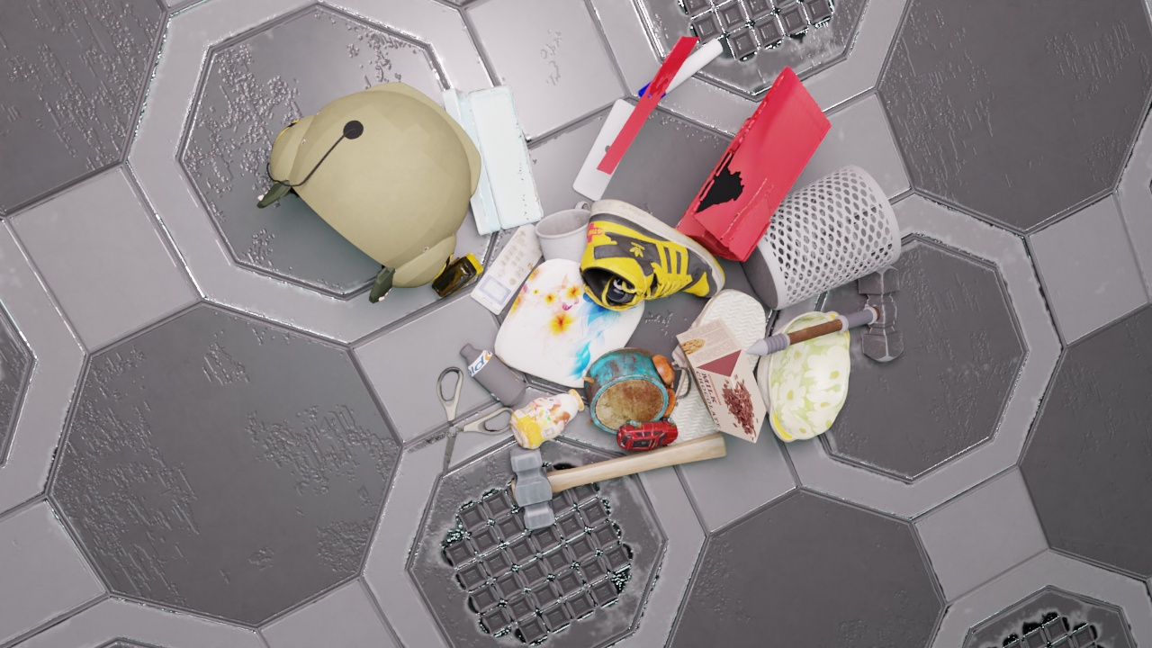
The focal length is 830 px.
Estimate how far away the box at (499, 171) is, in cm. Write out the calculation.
Opposite edges: (474, 91), (510, 229)
Physical span across the view ≈ 19.6 cm
Span in the image = sqrt((510 - 474)^2 + (229 - 91)^2) = 143 px
Distance from the camera = focal length * physical span / span in the image = 830 * 19.6 / 143 = 113.8 cm
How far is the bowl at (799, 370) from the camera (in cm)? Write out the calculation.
Opposite edges: (805, 312), (804, 440)
Physical span across the view ≈ 19.1 cm
Span in the image = sqrt((805 - 804)^2 + (440 - 312)^2) = 128 px
Distance from the camera = focal length * physical span / span in the image = 830 * 19.1 / 128 = 123.9 cm
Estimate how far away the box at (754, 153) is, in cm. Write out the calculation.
Opposite edges: (806, 88), (705, 248)
Physical span across the view ≈ 24.0 cm
Span in the image = sqrt((806 - 705)^2 + (248 - 88)^2) = 189 px
Distance from the camera = focal length * physical span / span in the image = 830 * 24.0 / 189 = 105.4 cm
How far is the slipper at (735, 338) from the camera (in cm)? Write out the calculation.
Opposite edges: (728, 289), (727, 434)
Physical span across the view ≈ 21.8 cm
Span in the image = sqrt((728 - 727)^2 + (434 - 289)^2) = 145 px
Distance from the camera = focal length * physical span / span in the image = 830 * 21.8 / 145 = 124.8 cm
